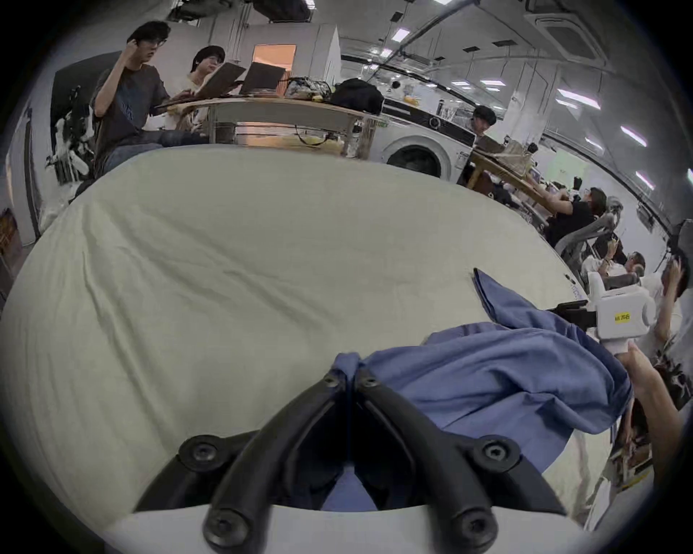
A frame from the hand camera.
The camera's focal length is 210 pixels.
point [338, 241] depth from viewpoint ... 27.5 centimetres.
more distant: point [454, 370] or point [462, 319] ... Point [462, 319].
point [172, 314] to point [352, 297] straight line ... 18.6 centimetres.
point [172, 314] camera depth ... 14.8 centimetres.
estimated depth of point [356, 272] ... 24.1 centimetres.
point [294, 303] → point [454, 370] length ... 15.6 centimetres.
point [352, 297] observed depth ... 21.5 centimetres.
point [294, 303] depth ... 19.4 centimetres.
